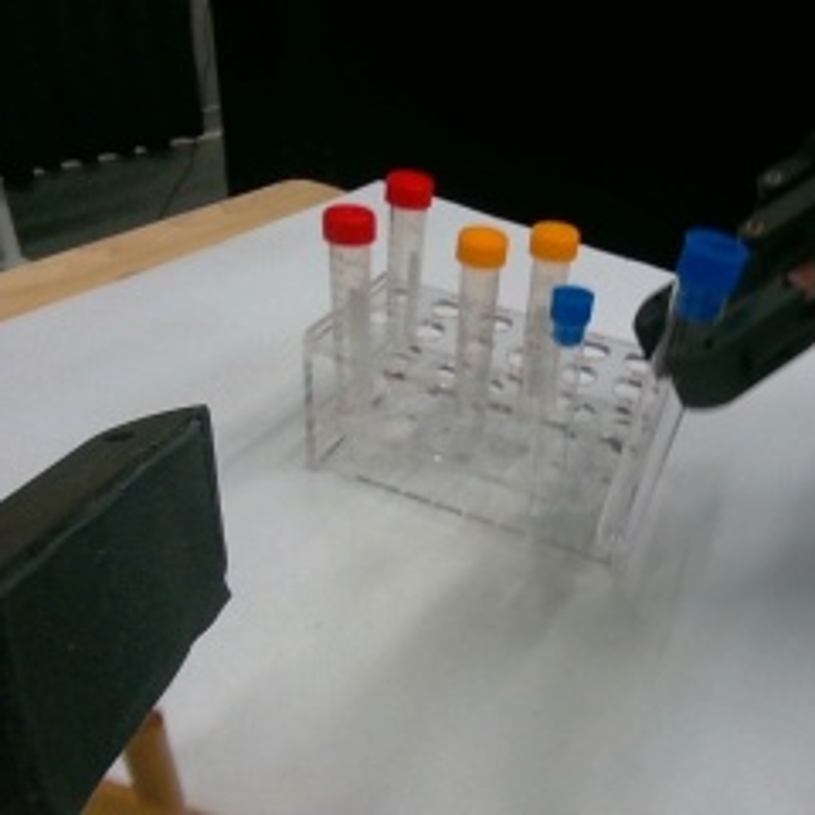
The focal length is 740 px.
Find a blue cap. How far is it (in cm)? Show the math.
Position in the image: (714, 256)
Edge pixels: (696, 321), (721, 233)
Size in the image = √((721 - 696)² + (321 - 233)²) = 91 px
Actual size ≈ 2.4 cm
Distance = focal length · actual size / size in the image = 740 · 2.4 / 91 = 19.5 cm
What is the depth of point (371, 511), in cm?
33.6
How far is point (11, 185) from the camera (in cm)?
208.1
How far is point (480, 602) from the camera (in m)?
0.30
